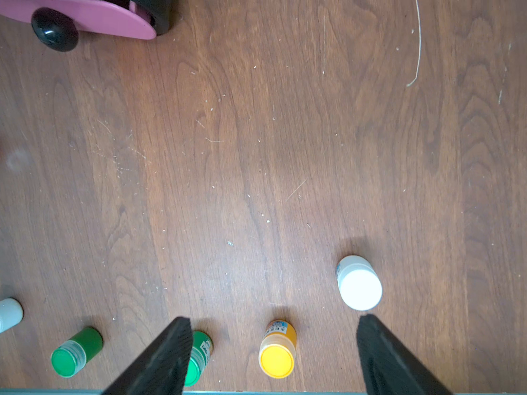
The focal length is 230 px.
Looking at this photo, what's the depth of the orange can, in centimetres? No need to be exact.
21 cm
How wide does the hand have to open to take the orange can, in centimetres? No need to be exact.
3 cm
